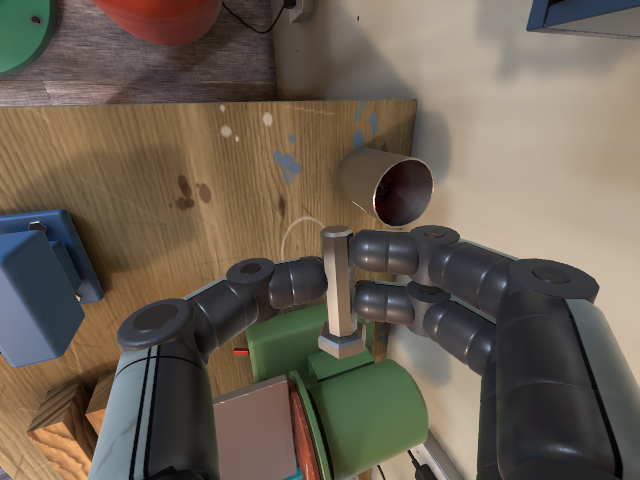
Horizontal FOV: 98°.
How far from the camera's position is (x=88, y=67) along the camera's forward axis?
3.003 feet

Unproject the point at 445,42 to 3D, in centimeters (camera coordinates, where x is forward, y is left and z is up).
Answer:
(34.5, -15.5, 24.4)

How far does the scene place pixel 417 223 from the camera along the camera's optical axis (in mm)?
455

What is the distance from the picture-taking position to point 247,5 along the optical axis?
99.4 centimetres

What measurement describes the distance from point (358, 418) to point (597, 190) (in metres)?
0.350

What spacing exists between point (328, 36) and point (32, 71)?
3.126 ft

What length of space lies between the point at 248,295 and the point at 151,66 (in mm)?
1211

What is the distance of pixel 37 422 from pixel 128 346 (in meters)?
0.450

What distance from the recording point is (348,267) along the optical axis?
0.342ft

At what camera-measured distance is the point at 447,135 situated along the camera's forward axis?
14.44 inches

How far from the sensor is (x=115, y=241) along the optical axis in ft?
1.107

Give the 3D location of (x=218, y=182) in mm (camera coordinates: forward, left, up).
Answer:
(351, 128, 72)

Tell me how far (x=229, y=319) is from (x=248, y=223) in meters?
0.310

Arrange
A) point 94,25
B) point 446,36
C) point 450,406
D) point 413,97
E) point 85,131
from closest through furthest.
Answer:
point 85,131
point 446,36
point 413,97
point 450,406
point 94,25

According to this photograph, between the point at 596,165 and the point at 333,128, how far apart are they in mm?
270

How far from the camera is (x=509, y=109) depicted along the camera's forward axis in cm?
28.7

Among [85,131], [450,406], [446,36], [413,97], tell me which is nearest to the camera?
[85,131]

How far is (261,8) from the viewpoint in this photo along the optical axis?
1012 mm

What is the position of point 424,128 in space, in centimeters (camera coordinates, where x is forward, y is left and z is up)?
(40.4, -15.1, 16.1)

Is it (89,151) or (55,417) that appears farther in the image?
(55,417)

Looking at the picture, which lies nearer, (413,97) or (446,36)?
(446,36)

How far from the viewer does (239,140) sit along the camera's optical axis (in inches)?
13.38

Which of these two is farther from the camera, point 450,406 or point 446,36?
point 450,406
